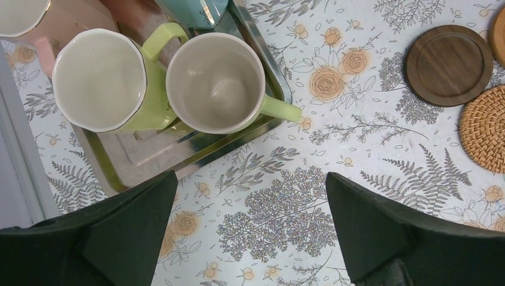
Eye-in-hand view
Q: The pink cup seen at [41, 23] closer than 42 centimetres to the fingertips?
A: Yes.
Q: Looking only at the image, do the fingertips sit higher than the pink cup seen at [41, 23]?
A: No.
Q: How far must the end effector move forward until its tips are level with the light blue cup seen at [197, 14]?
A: Roughly 18.6 centimetres.
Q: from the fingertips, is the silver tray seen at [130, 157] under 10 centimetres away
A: No.
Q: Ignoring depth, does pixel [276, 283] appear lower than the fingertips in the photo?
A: Yes.
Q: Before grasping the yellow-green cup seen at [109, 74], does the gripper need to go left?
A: Yes.
